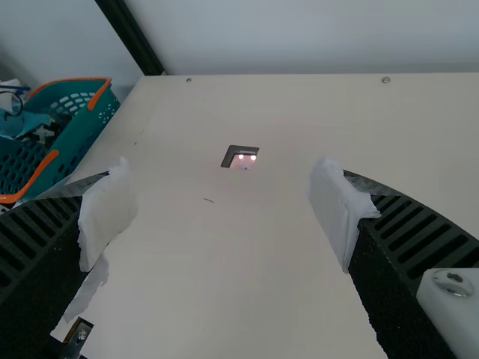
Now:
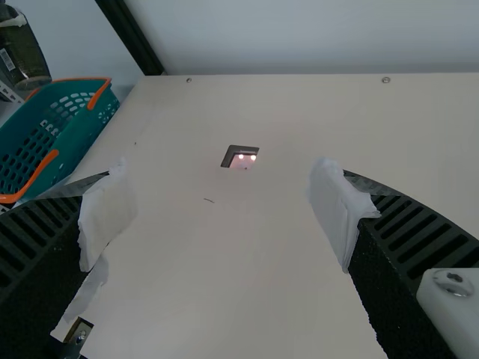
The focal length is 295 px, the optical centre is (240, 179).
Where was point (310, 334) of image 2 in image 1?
[310, 335]
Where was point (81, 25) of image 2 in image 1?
[82, 25]
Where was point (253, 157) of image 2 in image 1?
[253, 157]
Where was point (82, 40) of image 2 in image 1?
[82, 40]
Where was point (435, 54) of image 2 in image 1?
[435, 55]
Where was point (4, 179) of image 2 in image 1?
[4, 180]
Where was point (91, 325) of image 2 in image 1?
[91, 325]
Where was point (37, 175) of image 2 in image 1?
[36, 175]
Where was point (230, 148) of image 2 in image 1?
[230, 148]
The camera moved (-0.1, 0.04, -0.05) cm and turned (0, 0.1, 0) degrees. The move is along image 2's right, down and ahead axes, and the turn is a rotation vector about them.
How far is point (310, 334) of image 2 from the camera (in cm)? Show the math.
In image 1: (310, 335)
Lens distortion: small
Without the rotation = (310, 335) rotated by (0, -0.1, 0) degrees = (309, 335)
Shift in x = 309 - 310 = -1 px, too small to triangulate
Depth by eye ≈ 35.4 cm
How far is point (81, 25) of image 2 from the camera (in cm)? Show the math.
In image 1: (82, 25)
Lens distortion: small
Without the rotation = (82, 25) rotated by (0, -0.1, 0) degrees = (81, 25)
Shift in x = 81 - 81 = 0 px, too small to triangulate
Depth by eye ≈ 78.2 cm
